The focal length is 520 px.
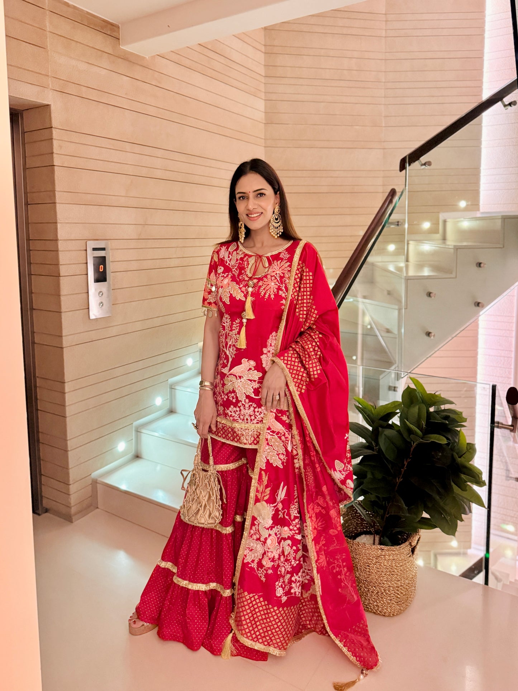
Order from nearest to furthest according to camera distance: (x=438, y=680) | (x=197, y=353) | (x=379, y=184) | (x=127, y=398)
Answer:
(x=438, y=680)
(x=127, y=398)
(x=197, y=353)
(x=379, y=184)

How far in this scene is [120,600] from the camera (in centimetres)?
215

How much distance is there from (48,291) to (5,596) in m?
1.88

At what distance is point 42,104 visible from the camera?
2.45 m

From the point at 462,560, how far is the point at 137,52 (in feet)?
10.3

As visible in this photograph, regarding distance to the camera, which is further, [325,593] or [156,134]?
[156,134]

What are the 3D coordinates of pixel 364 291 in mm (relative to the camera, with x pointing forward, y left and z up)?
(3363, -691, 351)

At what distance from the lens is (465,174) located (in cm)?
332

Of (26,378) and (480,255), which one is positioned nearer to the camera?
(26,378)

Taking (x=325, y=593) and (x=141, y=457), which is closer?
(x=325, y=593)

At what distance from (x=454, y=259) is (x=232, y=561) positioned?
2528 millimetres

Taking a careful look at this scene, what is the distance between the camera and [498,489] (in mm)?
2533

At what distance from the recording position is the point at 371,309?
11.1 feet

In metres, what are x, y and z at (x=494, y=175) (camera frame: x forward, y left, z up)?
(3.31, -1.52, 1.09)

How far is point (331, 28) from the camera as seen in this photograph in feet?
14.7

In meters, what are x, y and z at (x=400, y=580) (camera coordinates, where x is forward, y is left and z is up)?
(2.04, -0.56, -0.93)

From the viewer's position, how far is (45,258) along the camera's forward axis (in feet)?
8.60

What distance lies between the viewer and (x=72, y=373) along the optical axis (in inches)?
107

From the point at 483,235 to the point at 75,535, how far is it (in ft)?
10.1

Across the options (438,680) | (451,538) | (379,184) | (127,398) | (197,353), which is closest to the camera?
(438,680)

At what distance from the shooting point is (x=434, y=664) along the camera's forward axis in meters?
1.80

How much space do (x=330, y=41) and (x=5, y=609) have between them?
4822 mm

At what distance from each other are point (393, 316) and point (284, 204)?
5.83 ft
